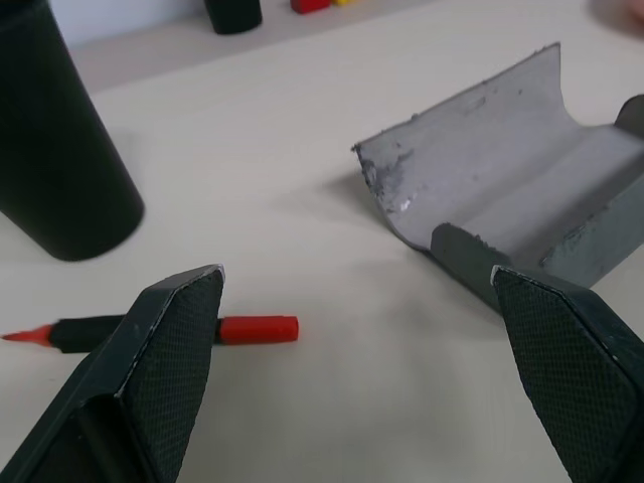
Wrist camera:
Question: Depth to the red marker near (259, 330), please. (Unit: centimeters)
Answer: 16.2 centimeters

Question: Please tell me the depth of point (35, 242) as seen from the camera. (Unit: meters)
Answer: 0.218 meters

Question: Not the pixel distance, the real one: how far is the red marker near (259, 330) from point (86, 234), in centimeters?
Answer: 12.2 centimeters

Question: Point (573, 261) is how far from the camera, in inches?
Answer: 5.7 inches

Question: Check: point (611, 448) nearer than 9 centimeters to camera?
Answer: yes

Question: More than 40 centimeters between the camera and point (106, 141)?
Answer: no

